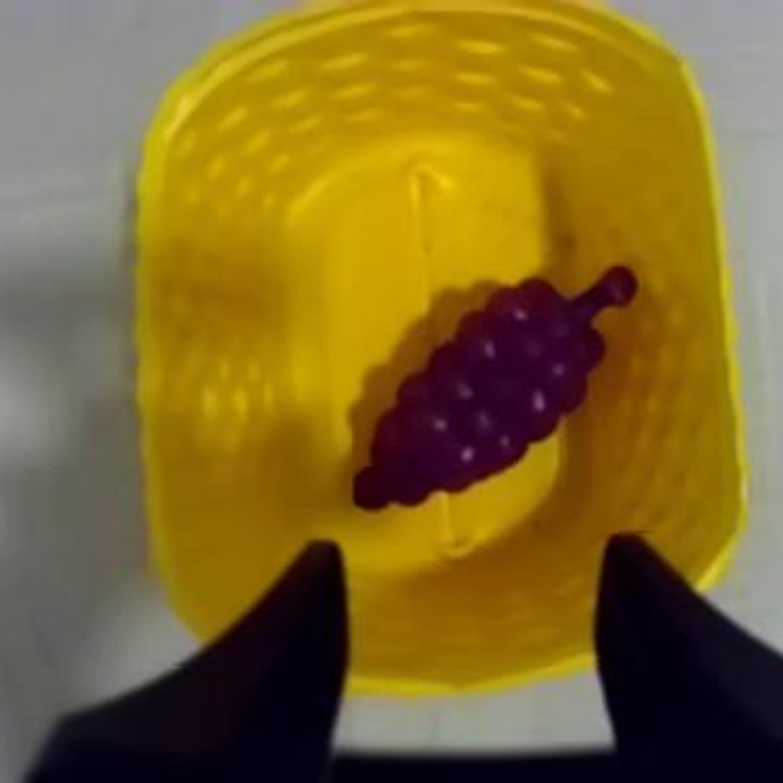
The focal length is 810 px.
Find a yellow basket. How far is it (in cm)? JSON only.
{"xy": [415, 150], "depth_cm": 35.5}
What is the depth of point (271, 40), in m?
0.255
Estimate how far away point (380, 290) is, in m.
0.359
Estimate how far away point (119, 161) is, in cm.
36.9
